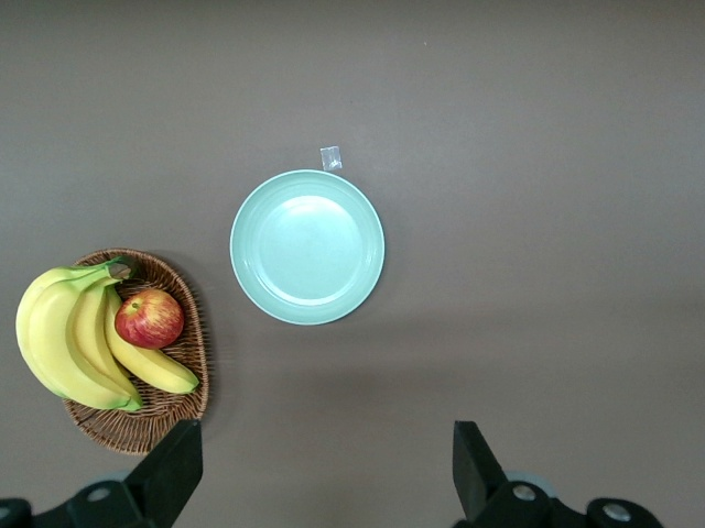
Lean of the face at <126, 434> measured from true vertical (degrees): 61 degrees
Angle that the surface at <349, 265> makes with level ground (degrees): 3 degrees
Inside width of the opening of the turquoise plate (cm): 18.5 cm
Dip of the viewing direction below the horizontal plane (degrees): 84 degrees
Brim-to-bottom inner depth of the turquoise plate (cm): 1.5 cm
